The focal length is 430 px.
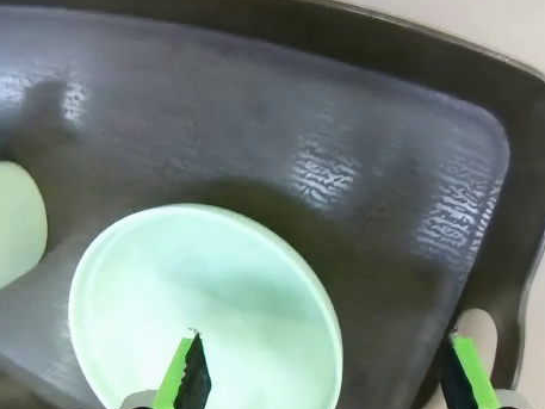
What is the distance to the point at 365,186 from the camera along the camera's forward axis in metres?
0.183

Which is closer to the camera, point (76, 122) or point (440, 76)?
point (440, 76)

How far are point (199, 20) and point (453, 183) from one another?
134 mm

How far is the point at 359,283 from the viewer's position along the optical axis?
191mm

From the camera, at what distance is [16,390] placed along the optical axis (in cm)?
25.8

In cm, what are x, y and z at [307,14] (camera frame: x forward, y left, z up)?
(15.9, -1.2, 7.4)

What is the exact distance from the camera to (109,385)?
172 millimetres

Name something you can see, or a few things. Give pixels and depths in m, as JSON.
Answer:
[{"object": "mint bowl", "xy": [190, 285], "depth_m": 0.184}]

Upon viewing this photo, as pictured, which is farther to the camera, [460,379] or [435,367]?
[435,367]

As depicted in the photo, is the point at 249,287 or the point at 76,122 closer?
the point at 249,287

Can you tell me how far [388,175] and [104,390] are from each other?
0.514 ft

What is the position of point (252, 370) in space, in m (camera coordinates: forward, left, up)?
(0.182, 0.010, -0.073)

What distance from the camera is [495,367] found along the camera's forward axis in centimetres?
15.7

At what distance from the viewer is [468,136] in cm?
17.0

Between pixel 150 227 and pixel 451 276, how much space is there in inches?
5.15

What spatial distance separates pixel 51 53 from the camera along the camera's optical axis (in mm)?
207

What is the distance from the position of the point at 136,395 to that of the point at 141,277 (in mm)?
74

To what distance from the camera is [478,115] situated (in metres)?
0.167
